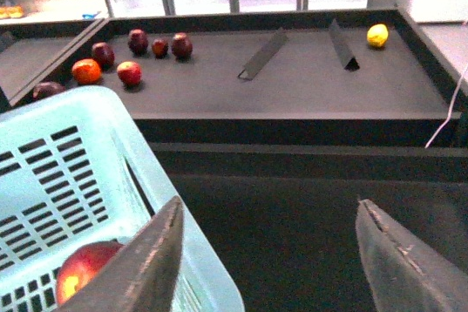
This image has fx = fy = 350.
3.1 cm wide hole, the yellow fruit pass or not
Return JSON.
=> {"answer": false}
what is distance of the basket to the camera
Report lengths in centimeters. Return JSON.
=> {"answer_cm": 32.7}
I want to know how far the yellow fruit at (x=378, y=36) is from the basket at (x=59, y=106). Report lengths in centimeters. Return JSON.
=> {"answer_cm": 107.1}
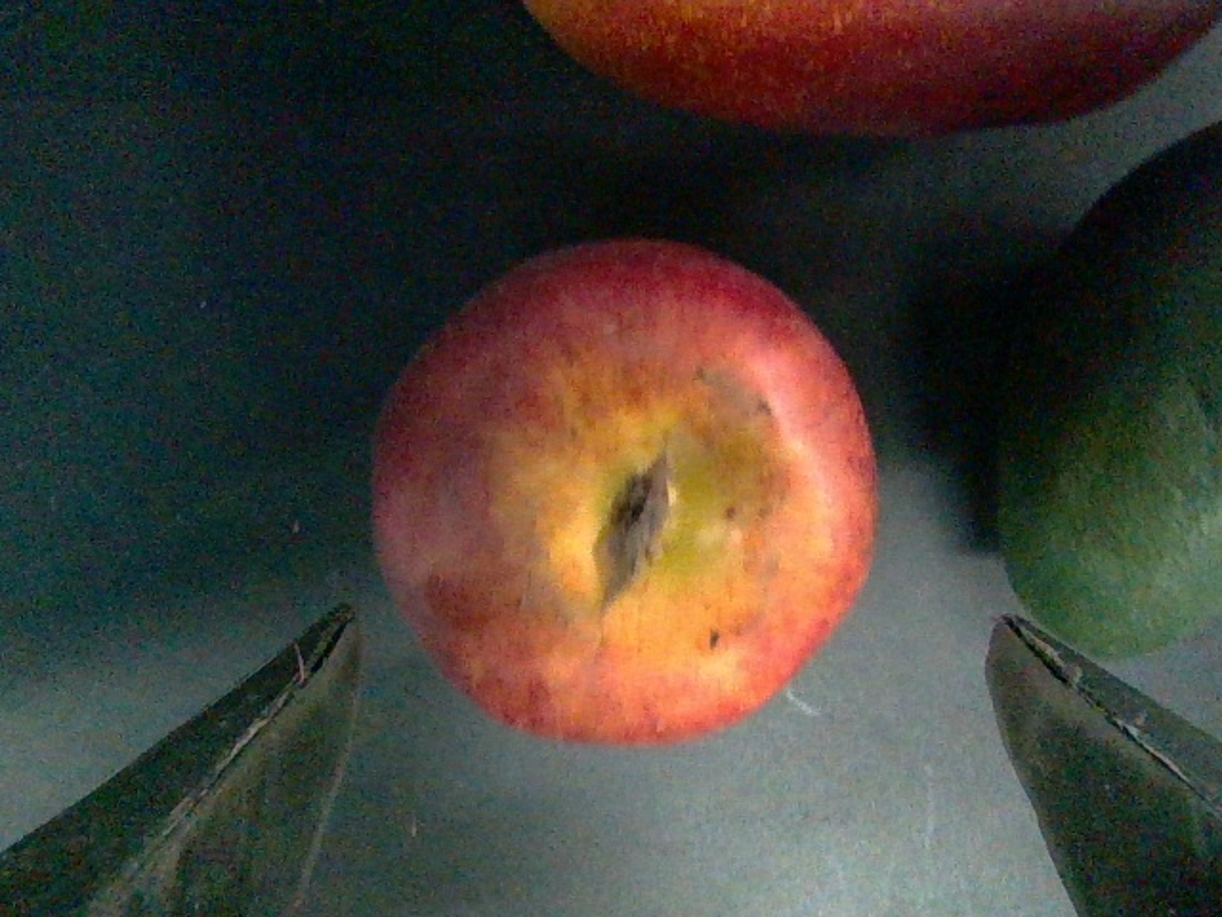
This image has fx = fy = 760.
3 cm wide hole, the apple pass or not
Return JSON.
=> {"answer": false}
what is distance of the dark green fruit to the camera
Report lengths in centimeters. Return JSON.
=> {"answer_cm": 10.3}
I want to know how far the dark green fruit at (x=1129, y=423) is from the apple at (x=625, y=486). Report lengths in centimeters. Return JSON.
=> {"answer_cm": 7.3}
